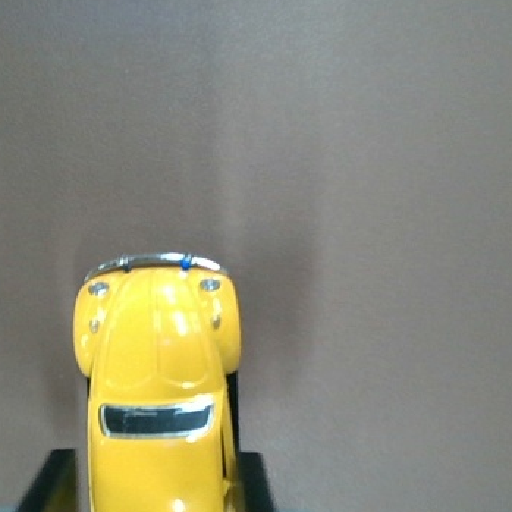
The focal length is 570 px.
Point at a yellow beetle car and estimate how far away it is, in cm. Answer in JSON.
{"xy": [157, 332], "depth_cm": 14.7}
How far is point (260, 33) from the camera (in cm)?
16.4
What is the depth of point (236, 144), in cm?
16.7
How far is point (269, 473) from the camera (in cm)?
17.7
